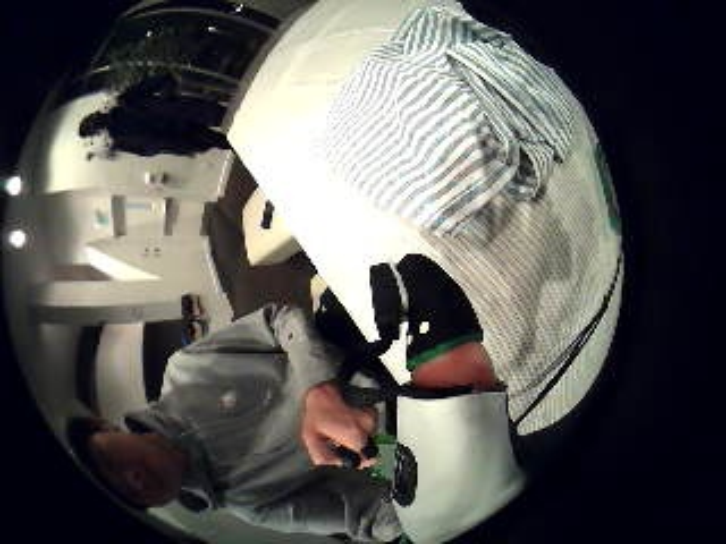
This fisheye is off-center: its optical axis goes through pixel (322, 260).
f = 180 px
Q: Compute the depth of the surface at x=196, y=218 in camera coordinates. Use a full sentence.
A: From where the picture was taken, the surface at x=196, y=218 is about 2.859 meters away.
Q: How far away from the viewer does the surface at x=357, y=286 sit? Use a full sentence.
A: From the viewpoint of this photo, the surface at x=357, y=286 is 0.199 meters away.
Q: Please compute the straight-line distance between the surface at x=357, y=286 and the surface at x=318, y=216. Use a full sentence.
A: The real-world distance between the surface at x=357, y=286 and the surface at x=318, y=216 is approximately 0.108 meters.
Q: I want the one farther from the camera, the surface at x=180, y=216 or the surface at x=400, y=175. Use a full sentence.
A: Between the surface at x=180, y=216 and the surface at x=400, y=175, the more distant from the lens is the surface at x=180, y=216.
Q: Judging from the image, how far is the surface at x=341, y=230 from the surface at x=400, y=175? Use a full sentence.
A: The distance from the surface at x=341, y=230 to the surface at x=400, y=175 is 0.091 meters.
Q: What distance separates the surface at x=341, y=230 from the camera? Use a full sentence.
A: By my estimate, the surface at x=341, y=230 is 0.210 meters from the camera.
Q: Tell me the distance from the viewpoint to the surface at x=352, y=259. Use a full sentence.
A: Measured from the camera, the surface at x=352, y=259 is 0.201 meters away.
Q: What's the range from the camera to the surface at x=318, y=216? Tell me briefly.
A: The depth of the surface at x=318, y=216 is 0.237 meters.
